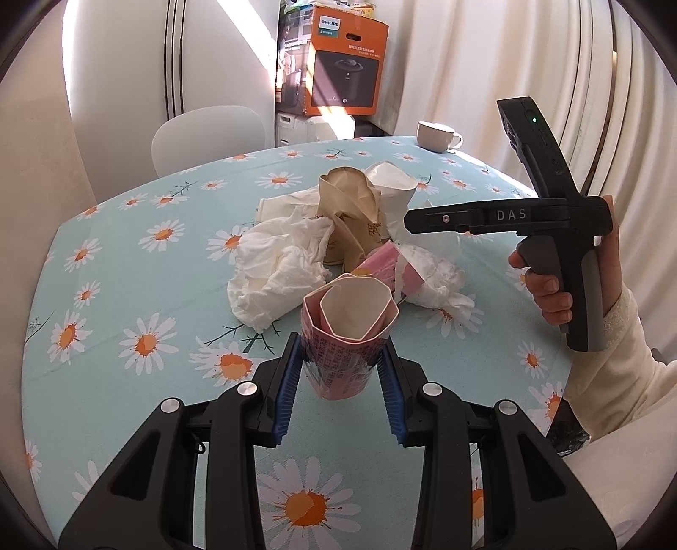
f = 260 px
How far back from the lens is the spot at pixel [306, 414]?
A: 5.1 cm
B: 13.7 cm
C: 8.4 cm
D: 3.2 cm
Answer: B: 13.7 cm
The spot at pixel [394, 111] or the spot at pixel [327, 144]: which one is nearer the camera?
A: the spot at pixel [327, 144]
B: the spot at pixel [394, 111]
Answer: A: the spot at pixel [327, 144]
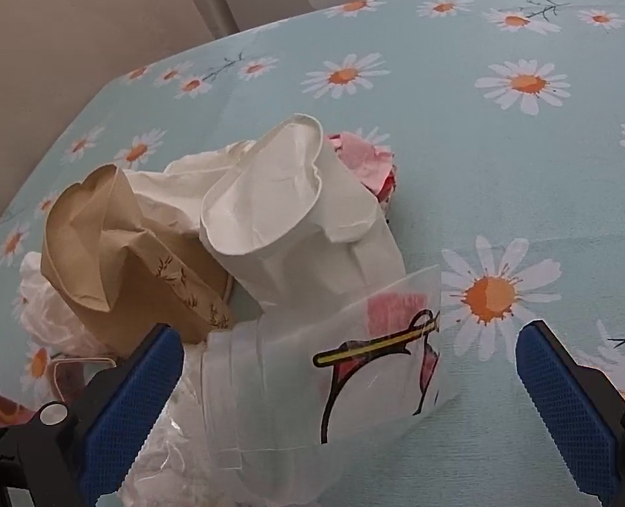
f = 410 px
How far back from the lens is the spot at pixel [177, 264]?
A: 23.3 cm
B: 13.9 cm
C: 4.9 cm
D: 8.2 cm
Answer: B: 13.9 cm
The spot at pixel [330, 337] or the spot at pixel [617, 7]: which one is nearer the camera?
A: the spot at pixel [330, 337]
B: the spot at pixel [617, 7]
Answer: A: the spot at pixel [330, 337]
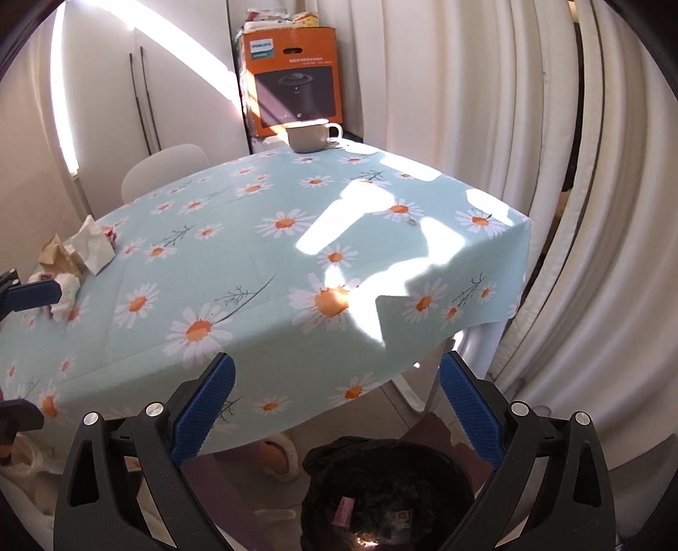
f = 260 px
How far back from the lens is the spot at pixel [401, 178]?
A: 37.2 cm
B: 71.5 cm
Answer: A: 37.2 cm
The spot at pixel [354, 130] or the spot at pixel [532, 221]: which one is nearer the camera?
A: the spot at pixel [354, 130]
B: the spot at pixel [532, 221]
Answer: B: the spot at pixel [532, 221]
